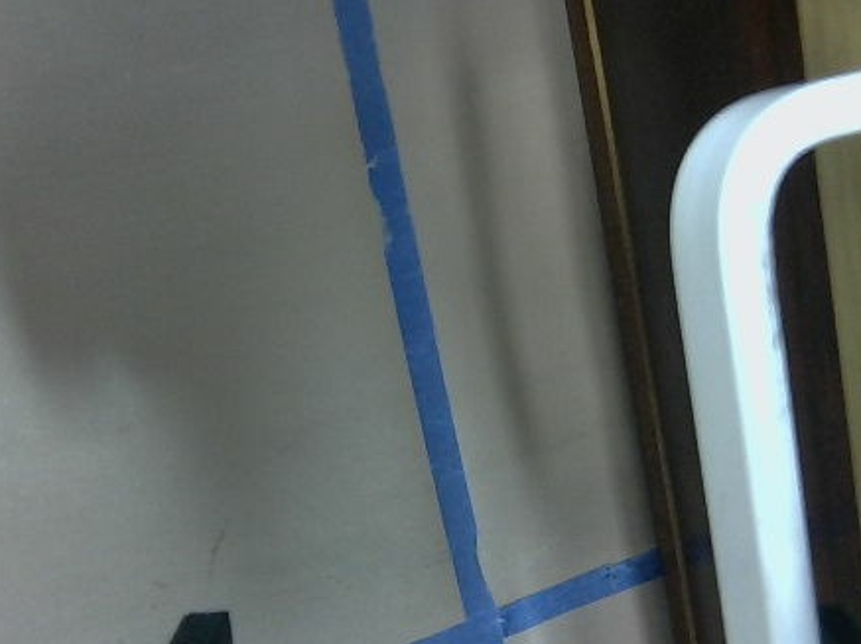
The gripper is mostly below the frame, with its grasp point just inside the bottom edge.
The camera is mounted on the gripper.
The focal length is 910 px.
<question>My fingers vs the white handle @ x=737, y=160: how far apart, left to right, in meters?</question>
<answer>0.033 meters to the right.</answer>
